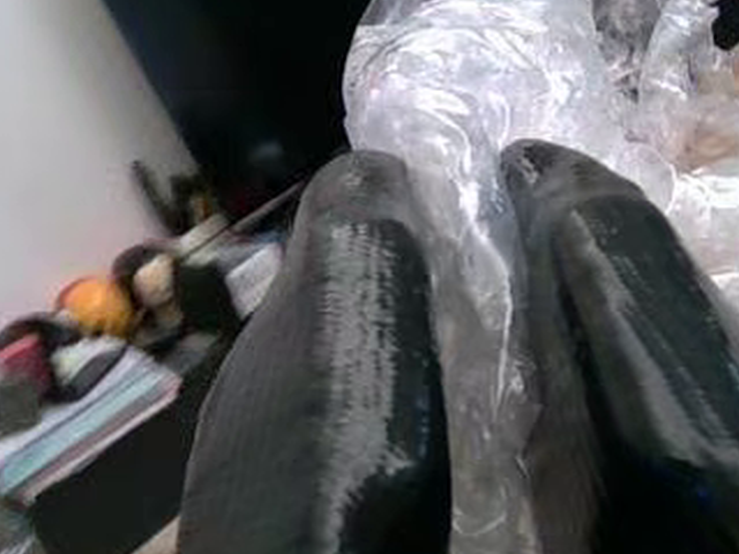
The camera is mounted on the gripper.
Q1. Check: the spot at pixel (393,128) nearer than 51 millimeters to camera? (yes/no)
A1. no

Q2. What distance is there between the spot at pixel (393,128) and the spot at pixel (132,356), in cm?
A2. 106 centimeters

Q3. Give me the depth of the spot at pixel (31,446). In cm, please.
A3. 103 centimeters

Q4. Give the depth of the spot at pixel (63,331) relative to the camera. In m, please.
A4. 1.14 meters

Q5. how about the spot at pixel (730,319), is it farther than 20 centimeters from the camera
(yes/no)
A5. no

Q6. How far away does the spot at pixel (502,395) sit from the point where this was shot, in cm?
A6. 8 centimeters

